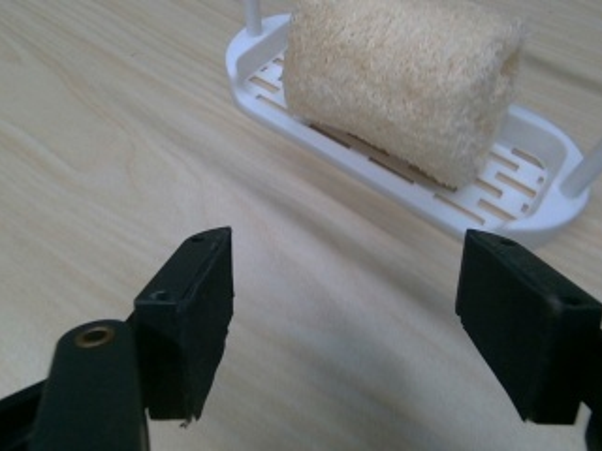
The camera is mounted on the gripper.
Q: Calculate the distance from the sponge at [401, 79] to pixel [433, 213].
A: 2.1 inches
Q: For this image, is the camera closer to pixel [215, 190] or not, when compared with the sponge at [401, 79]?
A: no
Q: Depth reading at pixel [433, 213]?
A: 6.3 inches
